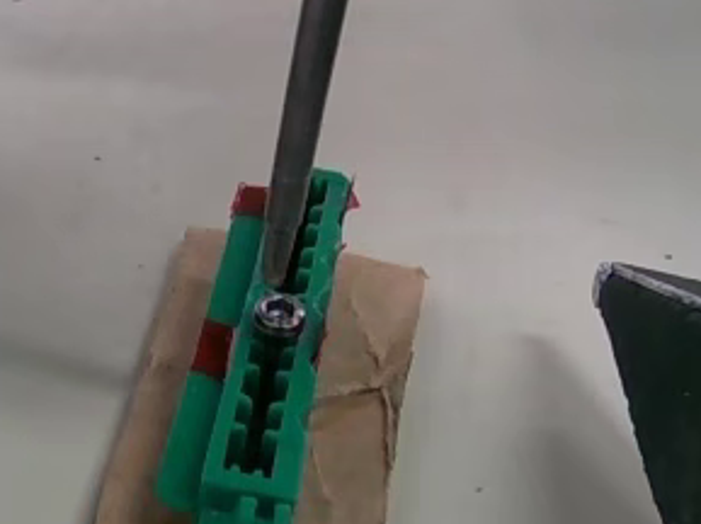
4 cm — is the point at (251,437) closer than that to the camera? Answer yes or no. No
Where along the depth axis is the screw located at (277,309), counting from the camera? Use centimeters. 9.4
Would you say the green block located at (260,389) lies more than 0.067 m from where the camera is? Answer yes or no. Yes
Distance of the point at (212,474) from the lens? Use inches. 3.3
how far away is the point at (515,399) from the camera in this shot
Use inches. 4.4
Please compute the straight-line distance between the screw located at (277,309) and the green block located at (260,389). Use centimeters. 0.8
